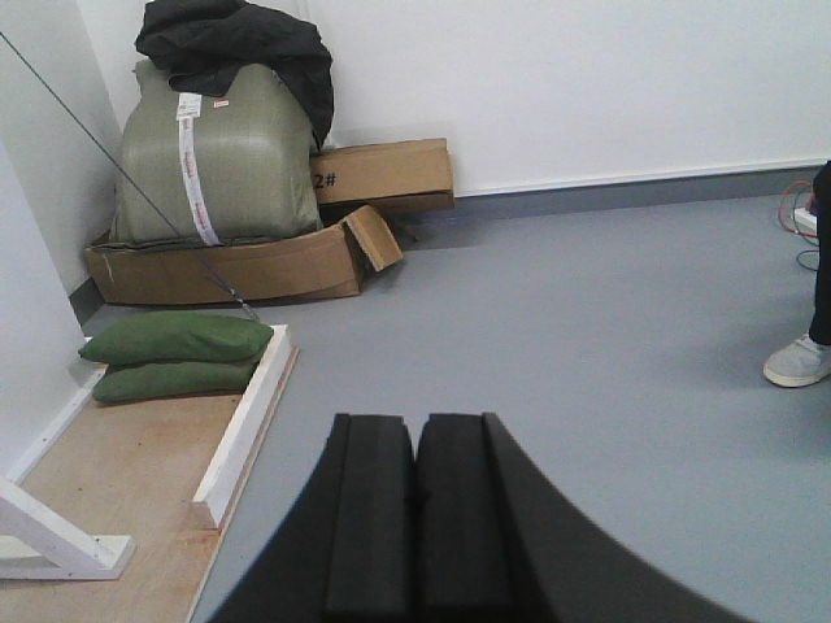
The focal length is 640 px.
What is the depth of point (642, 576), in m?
0.081
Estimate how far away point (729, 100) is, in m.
2.257
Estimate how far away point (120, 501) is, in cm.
138.7
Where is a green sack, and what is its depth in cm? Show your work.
Location: (151, 336)
Edges: (89, 340), (271, 333)
Apparent span = √((271 − 89)² + (340 − 333)²) = 182 px
Real span ≈ 46.6 cm
Depth = focal length × real span ÷ apparent span = 640 × 46.6 ÷ 182 = 163.9 cm
